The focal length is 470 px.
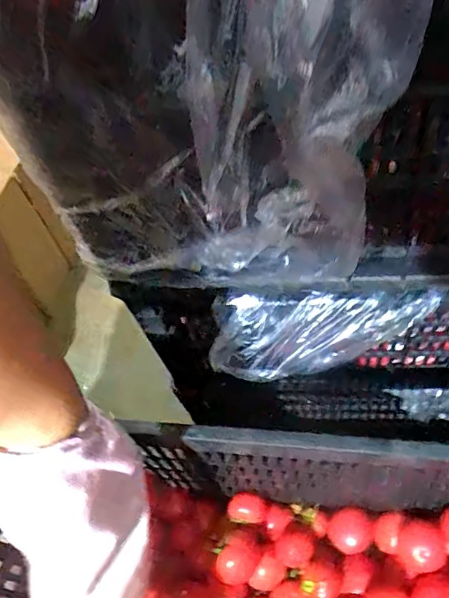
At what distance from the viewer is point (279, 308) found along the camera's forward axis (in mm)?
524

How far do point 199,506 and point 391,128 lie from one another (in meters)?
0.452

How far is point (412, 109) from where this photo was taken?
1.199ft

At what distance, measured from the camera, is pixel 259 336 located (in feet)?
1.773

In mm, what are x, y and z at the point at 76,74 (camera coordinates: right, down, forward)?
(-88, -136, 334)

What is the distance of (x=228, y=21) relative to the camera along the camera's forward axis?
280mm

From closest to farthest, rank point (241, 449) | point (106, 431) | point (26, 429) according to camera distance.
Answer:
point (26, 429) < point (106, 431) < point (241, 449)

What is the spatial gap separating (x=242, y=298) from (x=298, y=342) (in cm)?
8.1

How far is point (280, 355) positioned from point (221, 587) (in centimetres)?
26.7

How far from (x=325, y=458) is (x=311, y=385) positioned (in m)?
0.260

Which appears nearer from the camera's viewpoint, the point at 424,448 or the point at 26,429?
the point at 26,429

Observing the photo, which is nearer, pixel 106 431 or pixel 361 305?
pixel 106 431

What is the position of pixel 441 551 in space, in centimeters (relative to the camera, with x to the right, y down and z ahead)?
(23.8, 27.8, 45.4)

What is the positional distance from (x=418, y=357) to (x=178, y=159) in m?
0.420

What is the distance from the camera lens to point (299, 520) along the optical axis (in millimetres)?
521

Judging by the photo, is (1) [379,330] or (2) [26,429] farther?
(1) [379,330]

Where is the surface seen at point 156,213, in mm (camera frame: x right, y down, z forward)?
(-50, -65, 403)

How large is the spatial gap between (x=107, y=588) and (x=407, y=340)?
0.425 m

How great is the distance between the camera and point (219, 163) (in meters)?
0.341

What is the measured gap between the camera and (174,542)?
533 millimetres

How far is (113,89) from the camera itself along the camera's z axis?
1.086 feet

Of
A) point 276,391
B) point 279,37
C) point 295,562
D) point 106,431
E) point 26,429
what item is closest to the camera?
point 279,37

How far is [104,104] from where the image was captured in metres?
0.340
